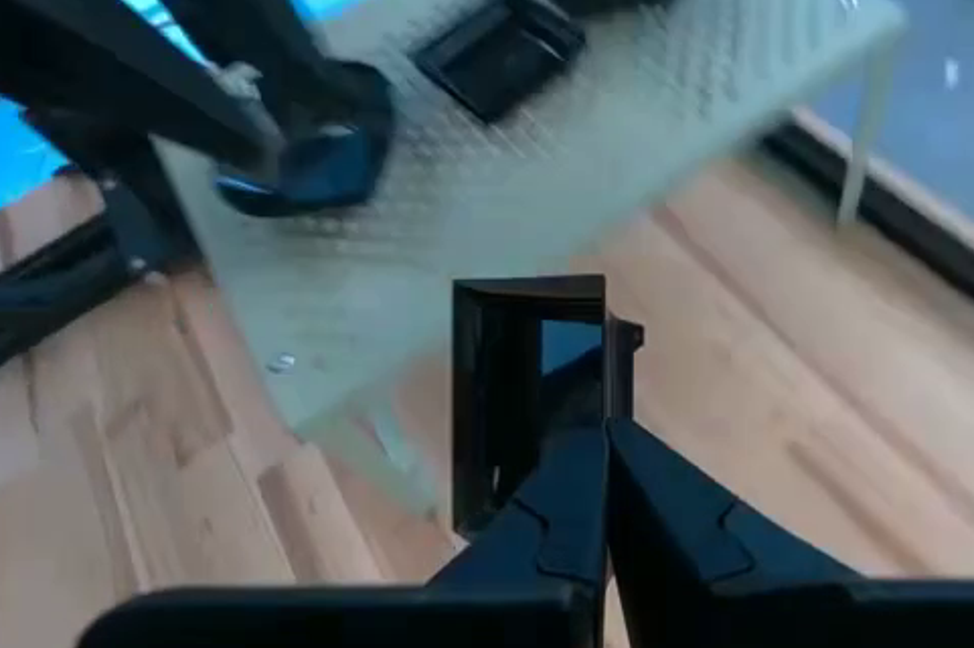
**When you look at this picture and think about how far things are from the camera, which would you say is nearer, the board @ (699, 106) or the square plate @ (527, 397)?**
the square plate

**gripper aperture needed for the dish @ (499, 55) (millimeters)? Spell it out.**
sixty-five millimetres

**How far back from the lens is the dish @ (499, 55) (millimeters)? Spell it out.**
three hundred eight millimetres

